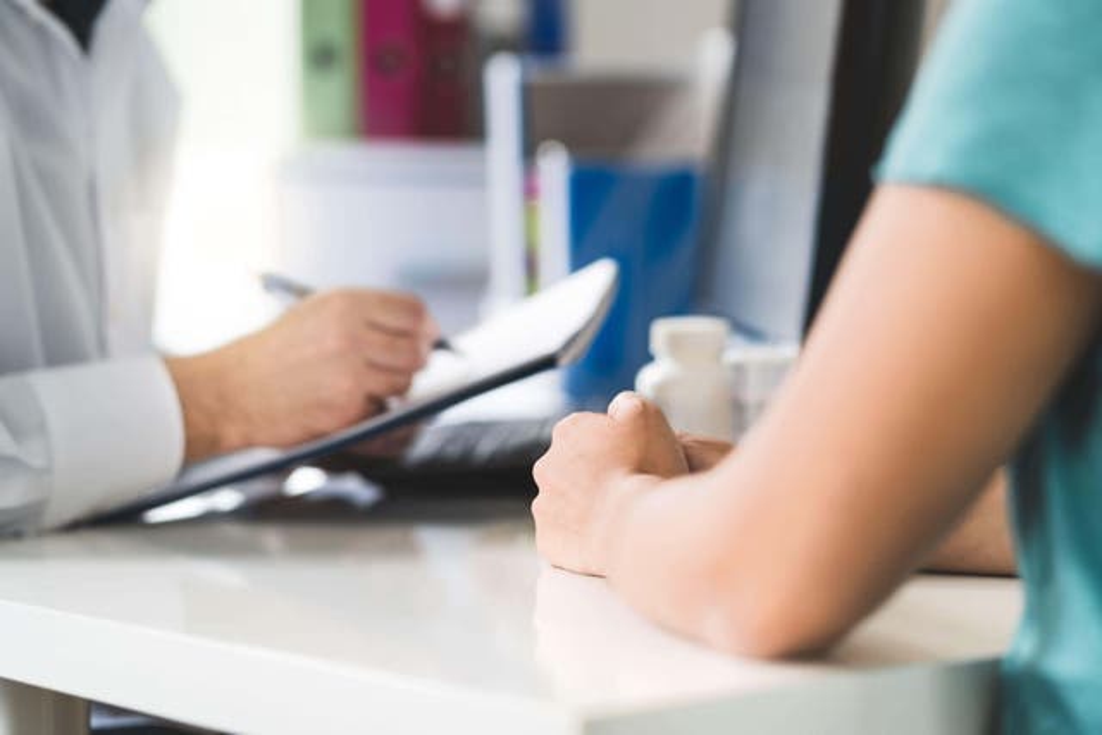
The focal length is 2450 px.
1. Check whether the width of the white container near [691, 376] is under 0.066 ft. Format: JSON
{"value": false}
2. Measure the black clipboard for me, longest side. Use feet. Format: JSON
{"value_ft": 1.0}
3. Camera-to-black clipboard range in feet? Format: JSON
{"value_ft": 4.6}
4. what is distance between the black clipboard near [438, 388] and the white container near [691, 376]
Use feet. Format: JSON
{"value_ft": 0.5}
